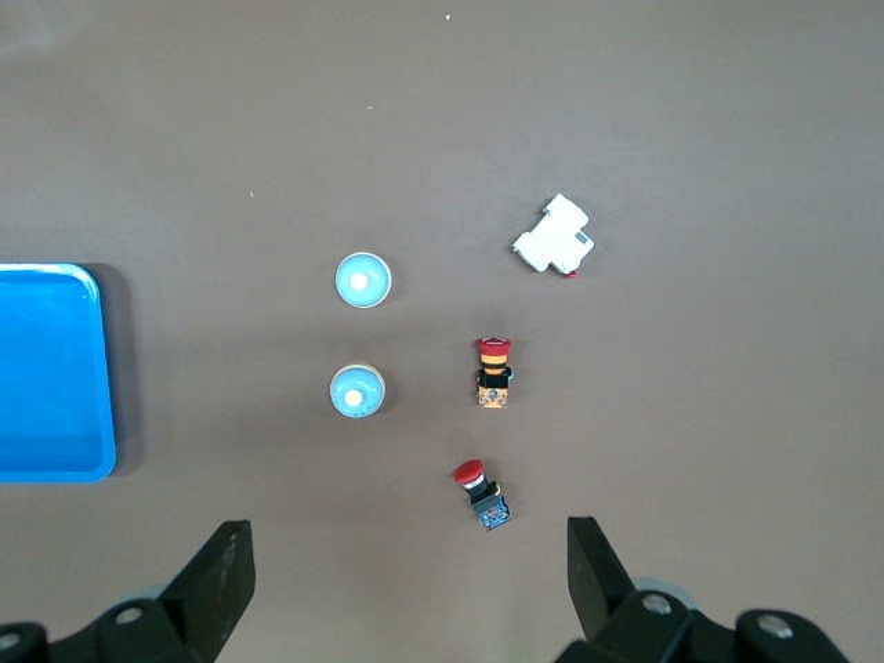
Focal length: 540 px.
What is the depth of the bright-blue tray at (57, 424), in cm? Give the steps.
Real size: about 26.3 cm
Edges: (58, 264), (58, 481)
Size in pixels = 481 - 264 = 217 px
Depth = focal length * real size / size in pixels = 540 * 26.3 / 217 = 65.4 cm
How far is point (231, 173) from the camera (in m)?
0.613
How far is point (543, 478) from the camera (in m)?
0.654
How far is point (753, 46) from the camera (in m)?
0.575
